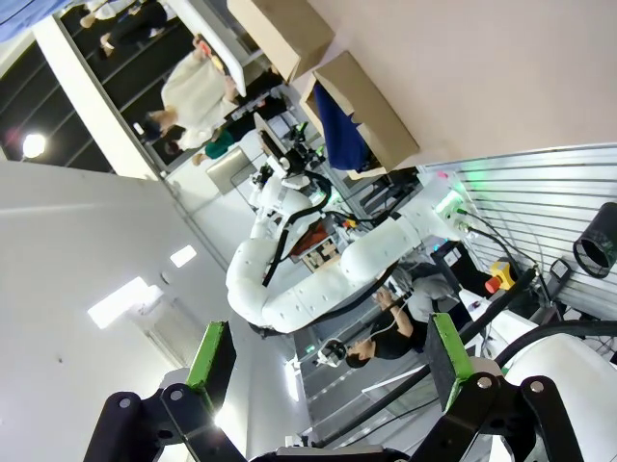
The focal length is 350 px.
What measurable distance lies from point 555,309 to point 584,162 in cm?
34.8

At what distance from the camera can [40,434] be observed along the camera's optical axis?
1091 mm

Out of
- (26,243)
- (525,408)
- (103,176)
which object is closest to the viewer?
(525,408)

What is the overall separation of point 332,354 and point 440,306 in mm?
1227

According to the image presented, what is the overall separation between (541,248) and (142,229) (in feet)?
12.272

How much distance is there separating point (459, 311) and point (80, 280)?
3130 millimetres

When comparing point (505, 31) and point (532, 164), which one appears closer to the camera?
point (505, 31)

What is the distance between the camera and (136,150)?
5.068 metres

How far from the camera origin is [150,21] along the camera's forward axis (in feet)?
9.888

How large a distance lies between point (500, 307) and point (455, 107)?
0.385 meters

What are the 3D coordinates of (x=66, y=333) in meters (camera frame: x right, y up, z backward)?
(-1.448, -0.571, -1.695)

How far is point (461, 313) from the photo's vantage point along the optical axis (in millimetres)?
2953

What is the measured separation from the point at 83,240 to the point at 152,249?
1.067 m

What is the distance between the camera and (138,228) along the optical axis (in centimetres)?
350.6

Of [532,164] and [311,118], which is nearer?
[532,164]

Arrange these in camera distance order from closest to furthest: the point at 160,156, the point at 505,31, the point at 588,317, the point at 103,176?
the point at 505,31 → the point at 588,317 → the point at 103,176 → the point at 160,156

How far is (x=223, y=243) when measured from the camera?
556.7 centimetres

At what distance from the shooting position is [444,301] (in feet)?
9.696

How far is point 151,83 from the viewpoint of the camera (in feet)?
16.986

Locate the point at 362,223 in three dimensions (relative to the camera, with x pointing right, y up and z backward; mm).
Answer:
(396, 106, -2574)

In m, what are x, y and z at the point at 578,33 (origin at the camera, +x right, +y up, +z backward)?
(0.235, 0.178, -0.200)

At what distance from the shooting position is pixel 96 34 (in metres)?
4.572

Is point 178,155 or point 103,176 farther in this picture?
point 178,155
